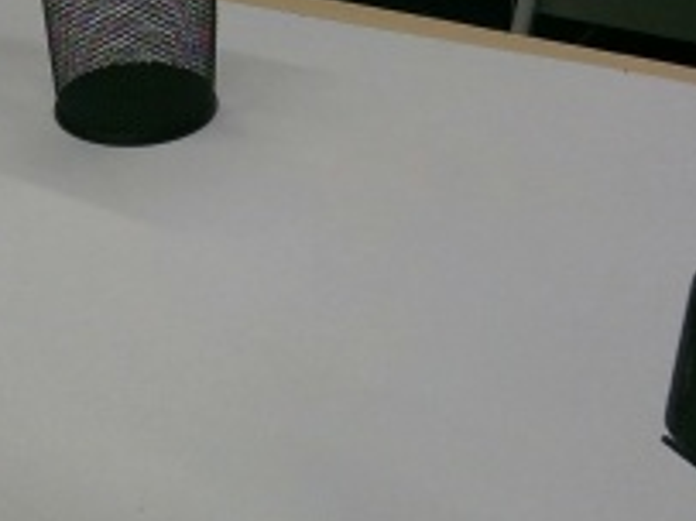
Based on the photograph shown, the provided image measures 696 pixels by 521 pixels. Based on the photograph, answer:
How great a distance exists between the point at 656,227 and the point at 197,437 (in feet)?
0.696

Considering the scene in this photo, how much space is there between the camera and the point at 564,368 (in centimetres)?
25.5

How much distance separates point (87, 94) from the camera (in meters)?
0.327

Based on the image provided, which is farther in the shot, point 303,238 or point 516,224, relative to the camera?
point 516,224

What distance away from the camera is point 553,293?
285mm

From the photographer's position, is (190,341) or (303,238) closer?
(190,341)

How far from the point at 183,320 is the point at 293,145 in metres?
0.130

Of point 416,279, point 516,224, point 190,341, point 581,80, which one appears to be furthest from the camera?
point 581,80

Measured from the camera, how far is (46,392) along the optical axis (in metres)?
0.221

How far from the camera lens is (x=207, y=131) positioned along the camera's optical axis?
1.174 feet

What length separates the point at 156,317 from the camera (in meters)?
0.253

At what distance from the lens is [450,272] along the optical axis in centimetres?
28.9

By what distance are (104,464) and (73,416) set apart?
0.021 meters

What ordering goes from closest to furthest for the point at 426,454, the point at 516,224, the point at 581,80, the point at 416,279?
the point at 426,454 → the point at 416,279 → the point at 516,224 → the point at 581,80

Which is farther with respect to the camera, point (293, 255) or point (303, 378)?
point (293, 255)

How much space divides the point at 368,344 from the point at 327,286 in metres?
0.033

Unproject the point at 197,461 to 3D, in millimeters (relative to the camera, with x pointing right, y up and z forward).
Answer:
(-43, -57, 209)

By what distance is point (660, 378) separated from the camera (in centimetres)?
25.6

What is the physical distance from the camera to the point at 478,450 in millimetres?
223

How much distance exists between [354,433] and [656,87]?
30.8 cm

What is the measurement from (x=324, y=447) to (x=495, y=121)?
0.226 meters

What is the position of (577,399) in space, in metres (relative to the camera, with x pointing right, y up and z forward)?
(0.070, -0.043, 0.244)

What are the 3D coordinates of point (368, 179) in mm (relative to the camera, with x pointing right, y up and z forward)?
(8, 36, 336)
